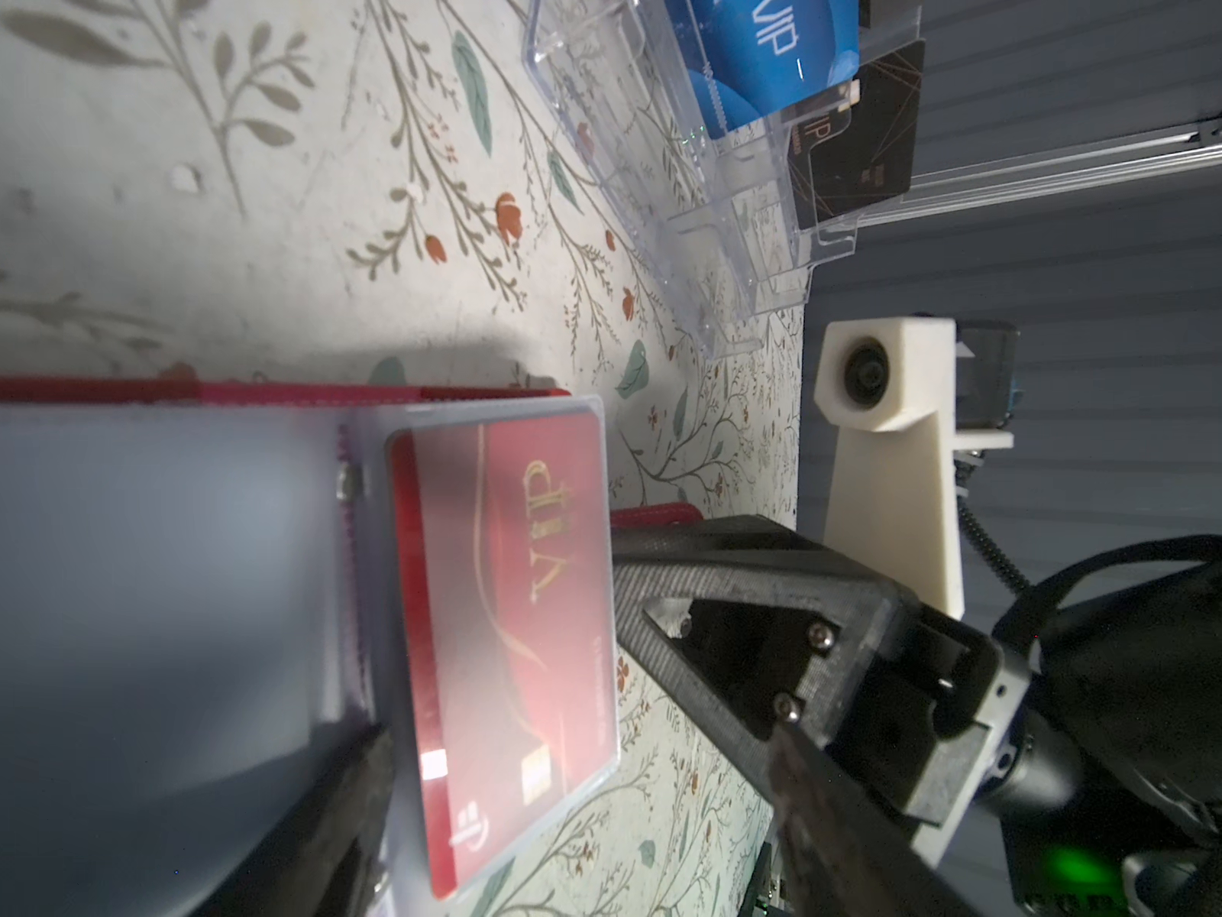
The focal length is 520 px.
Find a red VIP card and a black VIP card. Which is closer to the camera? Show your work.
Red VIP card: at (497, 488), depth: about 10.6 cm
Black VIP card: at (848, 170), depth: about 24.4 cm
Depths: 10.6 < 24.4
Closer to the camera: red VIP card
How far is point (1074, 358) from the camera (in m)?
0.612
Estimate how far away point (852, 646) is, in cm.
13.1
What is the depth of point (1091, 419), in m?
0.598
